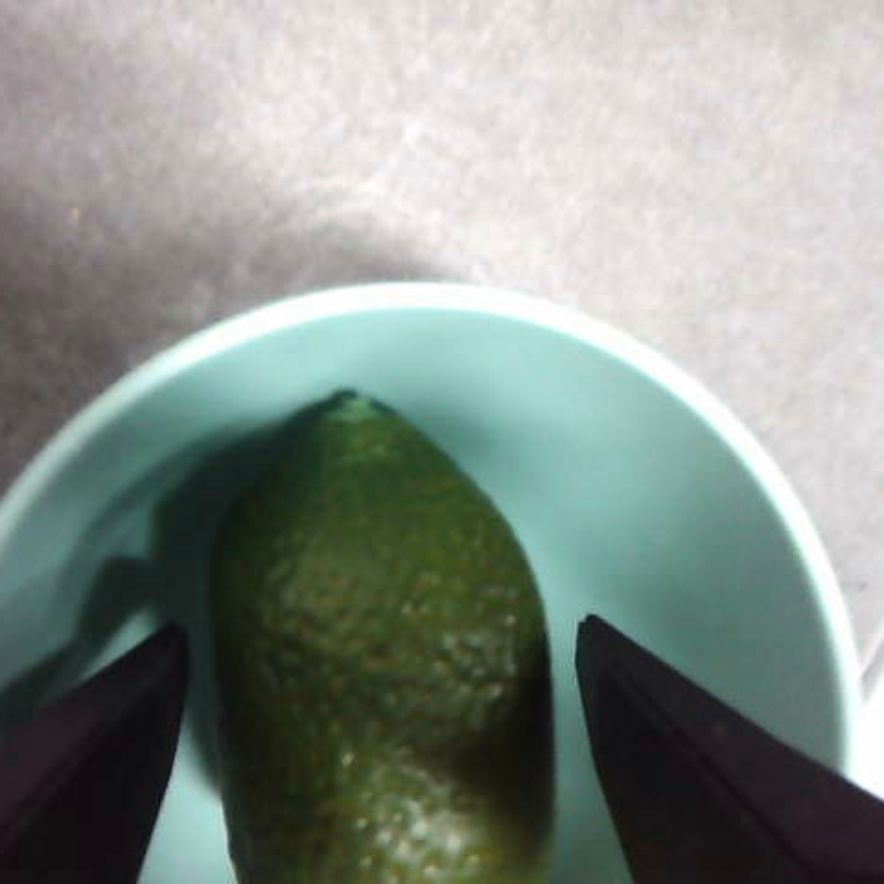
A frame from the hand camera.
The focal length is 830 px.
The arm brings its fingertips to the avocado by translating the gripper 1 mm to the left, 13 mm up and 18 mm back.
